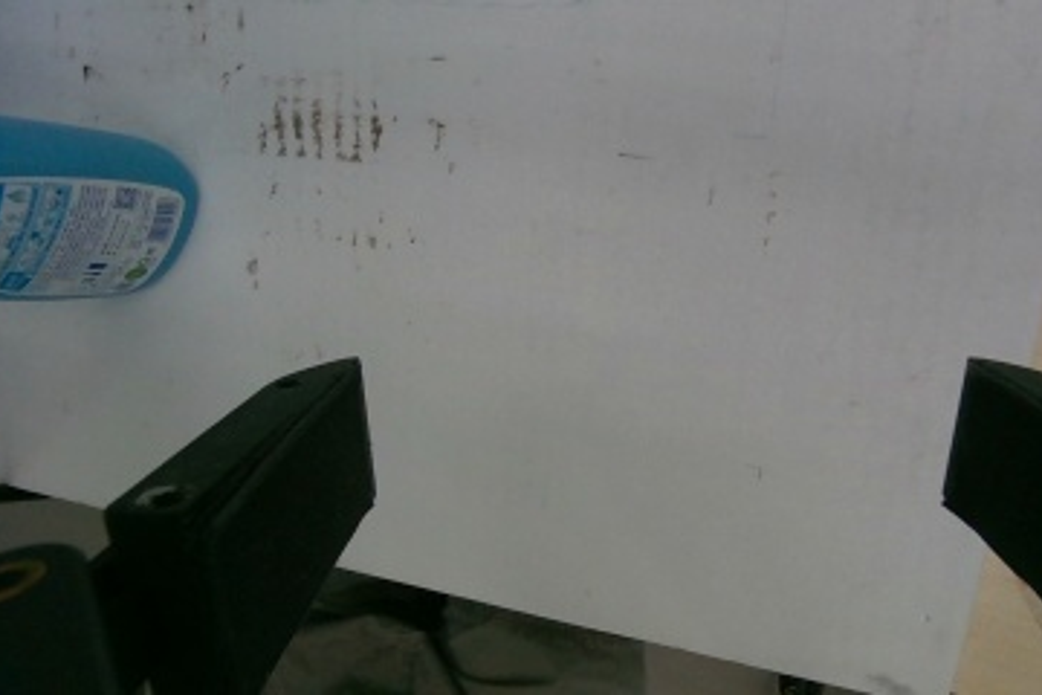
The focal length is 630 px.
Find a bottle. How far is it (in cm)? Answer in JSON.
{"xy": [91, 189], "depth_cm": 28.2}
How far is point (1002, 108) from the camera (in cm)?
25.4
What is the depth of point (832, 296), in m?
0.28
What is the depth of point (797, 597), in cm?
30.0
